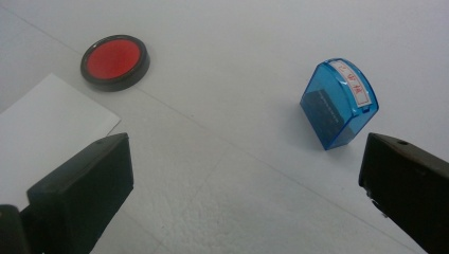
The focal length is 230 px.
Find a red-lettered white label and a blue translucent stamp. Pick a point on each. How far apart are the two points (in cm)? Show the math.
Red-lettered white label: pixel (351, 77), depth ≈ 14.8 cm
Blue translucent stamp: pixel (339, 102), depth ≈ 15.3 cm
Gap across the image ≈ 1.6 cm
Depth gap = 15.3 − 14.8 = 0.5 cm
Straight-line distance = √(gap across the image² + depth gap²) = √(1.6² + 0.5²) = 1.7 cm
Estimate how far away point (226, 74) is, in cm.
23.1
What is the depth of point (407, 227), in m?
0.072
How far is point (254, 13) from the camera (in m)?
0.272
